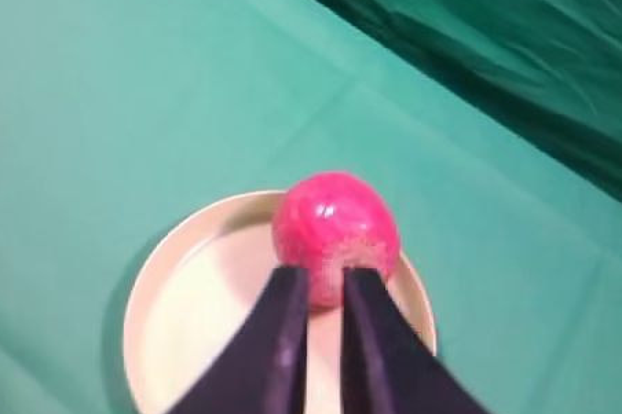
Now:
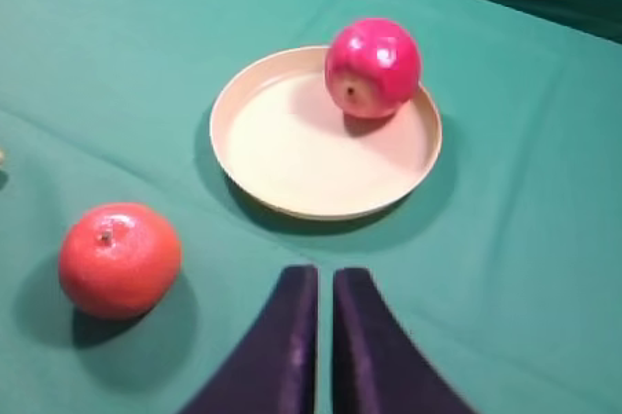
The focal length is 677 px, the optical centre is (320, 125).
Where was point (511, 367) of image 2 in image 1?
out of view
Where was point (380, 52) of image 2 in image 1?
hidden
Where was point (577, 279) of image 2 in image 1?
out of view
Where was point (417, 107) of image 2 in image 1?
hidden
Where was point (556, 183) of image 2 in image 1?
out of view
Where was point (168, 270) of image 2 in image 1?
out of view
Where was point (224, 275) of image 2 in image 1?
out of view
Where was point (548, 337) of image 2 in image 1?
out of view
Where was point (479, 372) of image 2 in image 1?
out of view
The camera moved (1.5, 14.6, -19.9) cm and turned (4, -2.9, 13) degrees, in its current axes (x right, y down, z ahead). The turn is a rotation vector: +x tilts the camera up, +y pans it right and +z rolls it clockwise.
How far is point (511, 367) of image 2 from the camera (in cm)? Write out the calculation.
Same point in image 1: out of view, so can't triangulate
Depth ≈ 43.5 cm
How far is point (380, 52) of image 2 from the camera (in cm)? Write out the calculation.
Same point in image 1: hidden, so can't triangulate
Depth ≈ 49.4 cm
